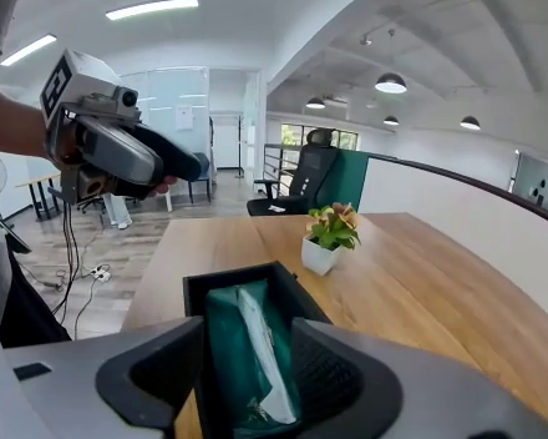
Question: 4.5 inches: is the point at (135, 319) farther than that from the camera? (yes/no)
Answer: Yes.

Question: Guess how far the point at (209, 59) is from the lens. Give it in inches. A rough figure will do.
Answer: 105

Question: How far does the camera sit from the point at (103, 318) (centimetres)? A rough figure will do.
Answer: 85

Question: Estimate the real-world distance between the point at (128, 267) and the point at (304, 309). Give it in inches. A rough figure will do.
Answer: 70

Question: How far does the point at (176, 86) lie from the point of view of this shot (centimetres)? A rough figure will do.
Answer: 271

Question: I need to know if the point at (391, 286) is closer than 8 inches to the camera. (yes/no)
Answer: No.

